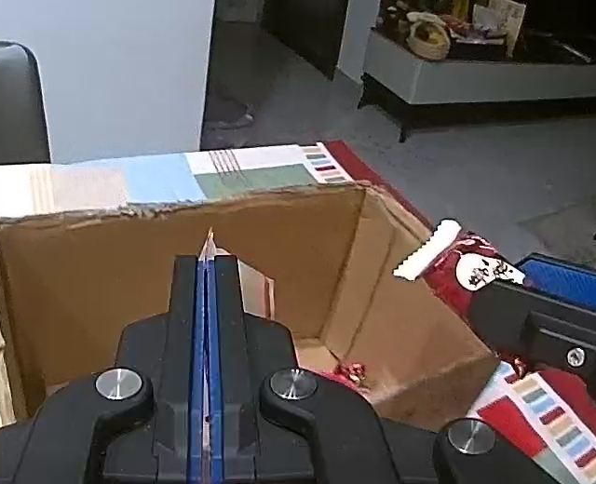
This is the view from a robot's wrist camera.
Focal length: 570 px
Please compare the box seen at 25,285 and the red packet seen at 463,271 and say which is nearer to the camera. The red packet.
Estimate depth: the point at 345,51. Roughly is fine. 2.78 m.
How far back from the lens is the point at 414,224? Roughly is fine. 0.33 m.
